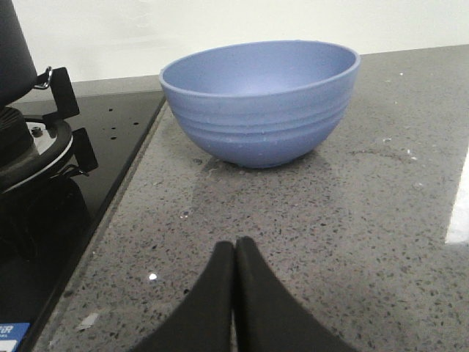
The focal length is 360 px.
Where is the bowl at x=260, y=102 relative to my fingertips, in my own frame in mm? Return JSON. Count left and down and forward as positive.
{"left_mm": -15, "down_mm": -33, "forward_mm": 116}
